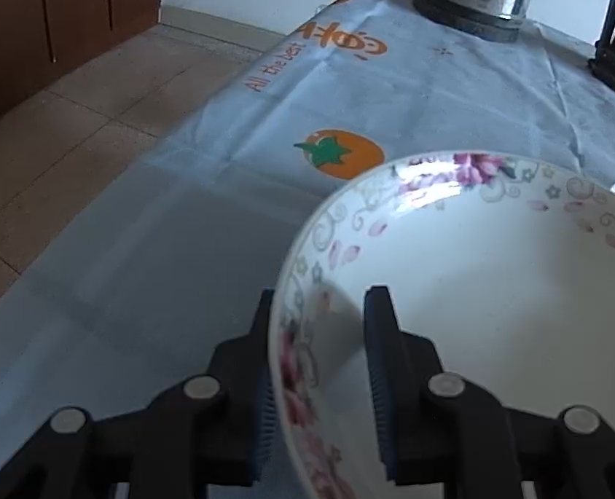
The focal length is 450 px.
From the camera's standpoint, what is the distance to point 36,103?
1.585 m

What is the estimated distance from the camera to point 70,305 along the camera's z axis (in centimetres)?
18.2

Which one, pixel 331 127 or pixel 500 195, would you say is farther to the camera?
pixel 331 127

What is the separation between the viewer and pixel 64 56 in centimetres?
168.2

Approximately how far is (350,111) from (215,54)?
77.87 inches

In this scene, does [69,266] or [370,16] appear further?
[370,16]

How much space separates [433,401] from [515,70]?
479 mm

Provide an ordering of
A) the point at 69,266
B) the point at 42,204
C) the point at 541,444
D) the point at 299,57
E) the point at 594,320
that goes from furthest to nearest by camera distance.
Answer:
the point at 42,204 > the point at 299,57 > the point at 69,266 > the point at 594,320 > the point at 541,444

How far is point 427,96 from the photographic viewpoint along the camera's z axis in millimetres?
357

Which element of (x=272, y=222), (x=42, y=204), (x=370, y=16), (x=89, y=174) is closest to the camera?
(x=272, y=222)

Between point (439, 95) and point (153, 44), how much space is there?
213.3 cm

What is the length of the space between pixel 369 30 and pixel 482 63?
0.132 m

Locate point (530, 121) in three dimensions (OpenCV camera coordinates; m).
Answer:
(0.206, -0.114, 0.362)

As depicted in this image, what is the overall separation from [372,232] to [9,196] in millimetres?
1522

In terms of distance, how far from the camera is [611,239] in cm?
15.5

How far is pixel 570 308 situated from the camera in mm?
152

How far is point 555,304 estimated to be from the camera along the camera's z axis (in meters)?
0.154

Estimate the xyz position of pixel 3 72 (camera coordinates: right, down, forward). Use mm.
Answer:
(-1252, -665, 1396)

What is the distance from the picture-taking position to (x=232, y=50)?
2087mm

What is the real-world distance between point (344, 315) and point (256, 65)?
0.280 meters

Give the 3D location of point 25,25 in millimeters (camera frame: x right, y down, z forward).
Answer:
(-1172, -861, 1383)

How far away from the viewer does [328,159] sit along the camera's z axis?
27.8 centimetres

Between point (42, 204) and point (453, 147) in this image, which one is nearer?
point (453, 147)
